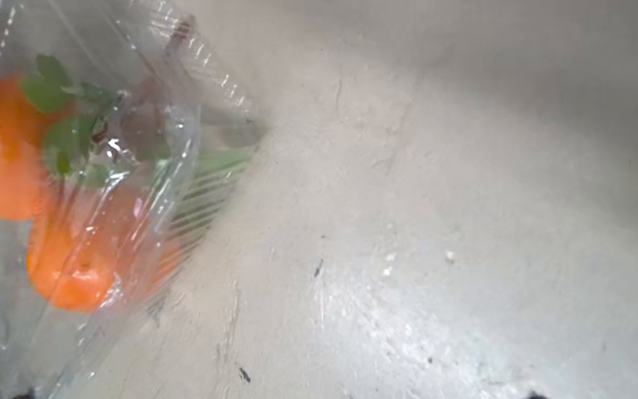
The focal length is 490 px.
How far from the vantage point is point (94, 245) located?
0.196m

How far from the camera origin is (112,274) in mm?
202

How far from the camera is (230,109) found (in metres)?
0.214

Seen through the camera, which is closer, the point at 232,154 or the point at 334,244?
the point at 334,244

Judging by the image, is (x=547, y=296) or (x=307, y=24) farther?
(x=307, y=24)

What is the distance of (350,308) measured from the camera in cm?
19.7

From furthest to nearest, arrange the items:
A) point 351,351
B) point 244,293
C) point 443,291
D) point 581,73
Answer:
point 244,293
point 351,351
point 443,291
point 581,73

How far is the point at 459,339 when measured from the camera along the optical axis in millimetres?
176

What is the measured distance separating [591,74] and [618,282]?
0.183 feet

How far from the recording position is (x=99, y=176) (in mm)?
190

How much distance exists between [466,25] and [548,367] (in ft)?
0.339

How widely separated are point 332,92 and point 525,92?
67mm

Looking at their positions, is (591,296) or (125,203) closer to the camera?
(591,296)

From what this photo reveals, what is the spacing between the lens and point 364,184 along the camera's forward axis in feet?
0.612

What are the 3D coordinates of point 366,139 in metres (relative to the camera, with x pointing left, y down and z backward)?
(-0.017, -0.021, -0.184)

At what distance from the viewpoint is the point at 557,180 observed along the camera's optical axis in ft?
0.505

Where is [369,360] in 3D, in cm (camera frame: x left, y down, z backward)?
(-1.8, 5.6, -19.5)

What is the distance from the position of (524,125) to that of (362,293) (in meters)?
0.081

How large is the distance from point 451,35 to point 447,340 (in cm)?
9.7

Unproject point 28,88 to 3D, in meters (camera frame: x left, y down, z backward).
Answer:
(0.126, -0.045, -0.199)

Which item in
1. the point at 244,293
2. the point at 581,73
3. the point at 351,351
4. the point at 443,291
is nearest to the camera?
the point at 581,73

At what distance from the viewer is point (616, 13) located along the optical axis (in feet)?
0.460

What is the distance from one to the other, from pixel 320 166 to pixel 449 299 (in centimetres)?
6.5
